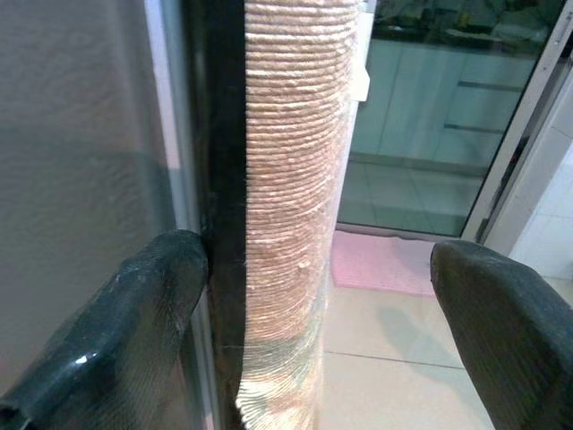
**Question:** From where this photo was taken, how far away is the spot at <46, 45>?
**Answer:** I'd say 7.7 cm.

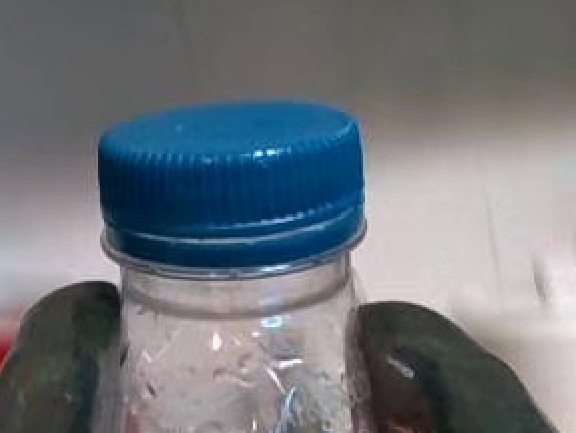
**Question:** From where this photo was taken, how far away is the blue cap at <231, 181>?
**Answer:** I'd say 8.0 cm.

